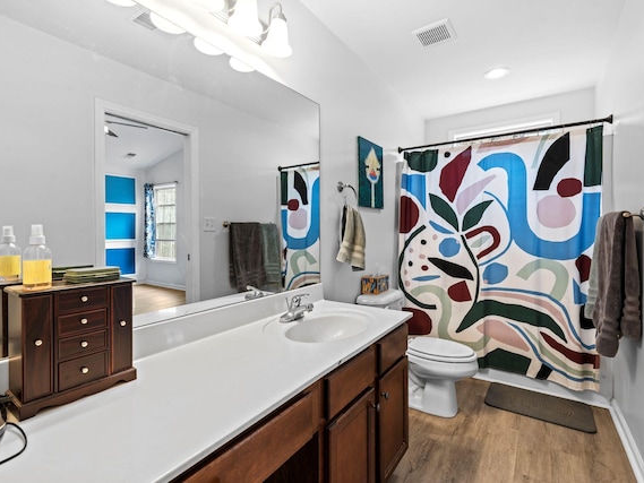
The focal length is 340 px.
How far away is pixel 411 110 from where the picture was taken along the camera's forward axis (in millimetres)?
3281

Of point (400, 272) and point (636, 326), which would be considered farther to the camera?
point (400, 272)

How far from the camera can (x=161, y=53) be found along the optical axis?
1196 millimetres

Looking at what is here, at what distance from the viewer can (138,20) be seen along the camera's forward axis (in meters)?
1.13

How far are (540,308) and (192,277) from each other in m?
2.44

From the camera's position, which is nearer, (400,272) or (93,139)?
(93,139)

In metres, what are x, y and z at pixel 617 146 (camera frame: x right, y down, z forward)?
(1.86, -0.60, 2.11)

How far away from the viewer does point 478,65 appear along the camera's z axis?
2.52 meters

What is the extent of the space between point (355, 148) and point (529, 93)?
6.09ft

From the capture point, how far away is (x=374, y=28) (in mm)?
2092

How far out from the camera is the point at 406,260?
295cm

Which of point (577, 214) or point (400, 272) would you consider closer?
point (577, 214)

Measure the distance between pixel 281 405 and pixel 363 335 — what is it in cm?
56

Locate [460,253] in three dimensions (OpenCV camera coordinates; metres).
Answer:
(1.13, 0.10, 2.75)

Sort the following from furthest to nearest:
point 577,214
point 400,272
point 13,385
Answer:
point 400,272, point 577,214, point 13,385

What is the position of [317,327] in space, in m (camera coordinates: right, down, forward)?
(-0.02, 0.42, 1.63)

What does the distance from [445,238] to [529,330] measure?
36.3 inches

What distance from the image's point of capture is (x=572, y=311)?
2.36 metres

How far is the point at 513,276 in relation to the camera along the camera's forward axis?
257 centimetres

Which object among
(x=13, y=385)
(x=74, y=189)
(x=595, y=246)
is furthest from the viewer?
(x=595, y=246)

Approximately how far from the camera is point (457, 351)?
2259 millimetres

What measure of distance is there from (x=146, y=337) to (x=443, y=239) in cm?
235

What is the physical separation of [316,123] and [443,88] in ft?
5.20
